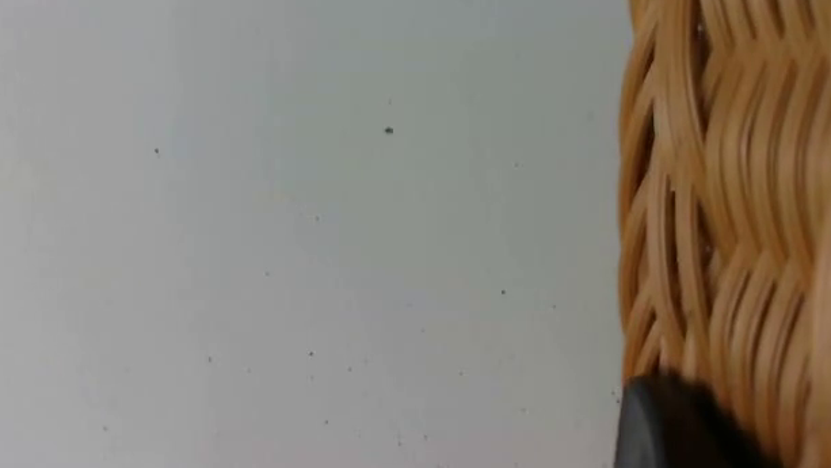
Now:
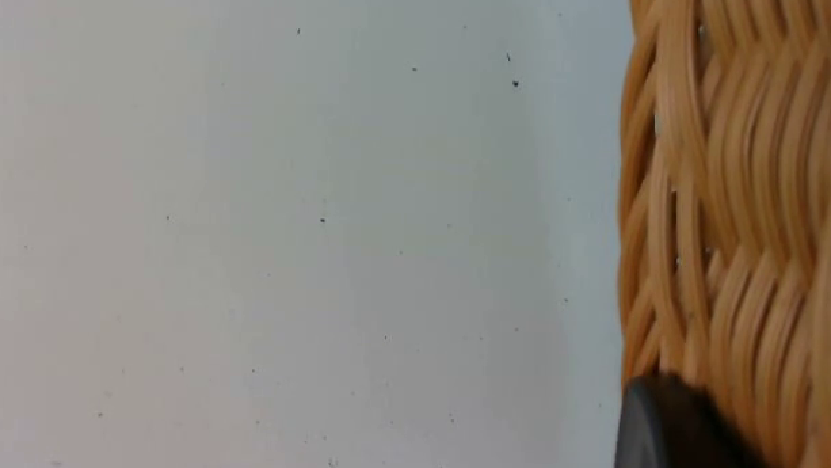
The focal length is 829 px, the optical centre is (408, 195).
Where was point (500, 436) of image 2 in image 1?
hidden
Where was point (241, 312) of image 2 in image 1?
[279, 273]
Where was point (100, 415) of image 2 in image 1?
[95, 431]
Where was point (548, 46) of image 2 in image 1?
out of view
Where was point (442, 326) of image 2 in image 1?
[591, 267]
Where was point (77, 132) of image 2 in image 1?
[3, 35]
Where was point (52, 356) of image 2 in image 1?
[15, 356]
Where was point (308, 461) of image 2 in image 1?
out of view
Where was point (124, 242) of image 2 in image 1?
[93, 188]
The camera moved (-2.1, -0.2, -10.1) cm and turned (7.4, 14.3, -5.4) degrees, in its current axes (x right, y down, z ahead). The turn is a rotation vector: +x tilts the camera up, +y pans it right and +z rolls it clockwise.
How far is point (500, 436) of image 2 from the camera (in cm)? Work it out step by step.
Same point in image 1: hidden, so can't triangulate
Depth ≈ 30.7 cm
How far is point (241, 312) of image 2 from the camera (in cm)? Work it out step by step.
Same point in image 1: (279, 273)
Lens distortion: small
Corrected for the turn = (279, 273) rotated by (-7.4, -14.3, 5.4) degrees = (35, 369)
Disparity in x = 35 - 241 = -206 px
Pixels from centre = 35 - 408 = -373 px
Depth = (focal length × move right - pixels from centre × move ahead) / disparity = (829 × (-2.1) - (-373) × (-10.1)) / (-206) = (-1740.9 - 3767.3) / (-206) = -5508.2 / (-206) = 26.7 cm
